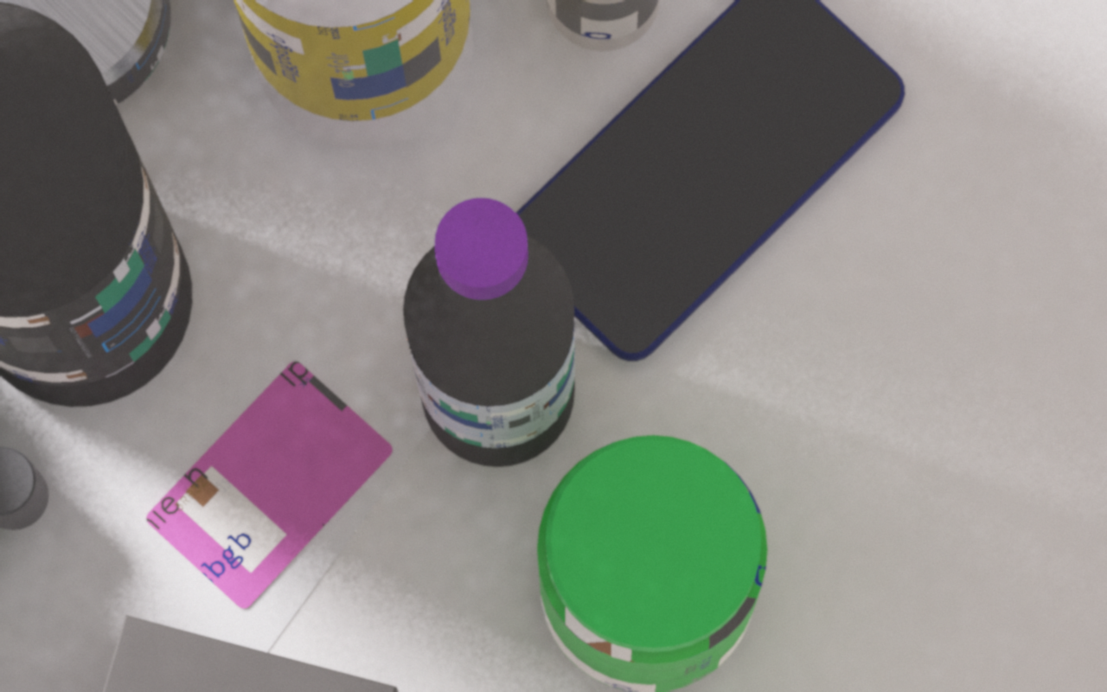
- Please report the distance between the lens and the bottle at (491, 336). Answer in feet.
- About 3.7 ft.
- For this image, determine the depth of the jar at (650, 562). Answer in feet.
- About 3.9 ft.
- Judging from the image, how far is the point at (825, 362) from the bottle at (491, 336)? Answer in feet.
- About 0.7 ft.
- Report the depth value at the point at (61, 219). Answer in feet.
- About 3.6 ft.
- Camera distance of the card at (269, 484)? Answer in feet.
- About 4.3 ft.
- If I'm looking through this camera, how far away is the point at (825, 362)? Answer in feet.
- About 4.3 ft.
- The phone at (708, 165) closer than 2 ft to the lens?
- No.
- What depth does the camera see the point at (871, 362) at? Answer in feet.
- About 4.3 ft.
